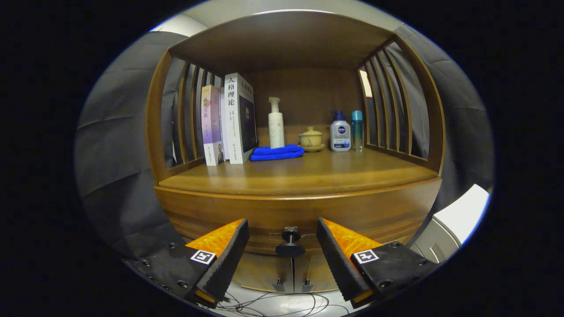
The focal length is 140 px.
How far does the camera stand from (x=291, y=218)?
166mm

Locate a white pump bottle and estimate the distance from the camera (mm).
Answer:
(276, 125), 383 mm

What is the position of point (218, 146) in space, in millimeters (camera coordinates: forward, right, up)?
(334, -169, 52)

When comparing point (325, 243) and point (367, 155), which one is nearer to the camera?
point (325, 243)

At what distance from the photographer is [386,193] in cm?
14.9

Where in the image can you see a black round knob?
[290, 247]

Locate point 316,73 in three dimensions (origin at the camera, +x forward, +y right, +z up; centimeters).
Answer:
(42.1, 11.3, 38.4)

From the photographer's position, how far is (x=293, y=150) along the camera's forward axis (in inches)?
13.80

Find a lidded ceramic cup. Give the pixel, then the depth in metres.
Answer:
(311,139), 0.394 metres

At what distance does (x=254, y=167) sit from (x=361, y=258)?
10.07 inches

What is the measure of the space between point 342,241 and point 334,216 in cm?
7.1

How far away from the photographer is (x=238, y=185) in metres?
0.195

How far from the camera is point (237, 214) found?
17.2cm

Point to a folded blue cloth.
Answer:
[277,153]

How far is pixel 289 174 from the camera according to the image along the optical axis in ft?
0.752

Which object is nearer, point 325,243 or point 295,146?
point 325,243

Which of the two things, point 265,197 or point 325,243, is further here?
point 265,197

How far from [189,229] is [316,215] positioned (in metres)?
0.222

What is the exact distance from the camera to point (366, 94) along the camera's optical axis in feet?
1.280

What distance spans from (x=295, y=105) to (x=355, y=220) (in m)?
0.443

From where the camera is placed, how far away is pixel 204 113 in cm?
28.8
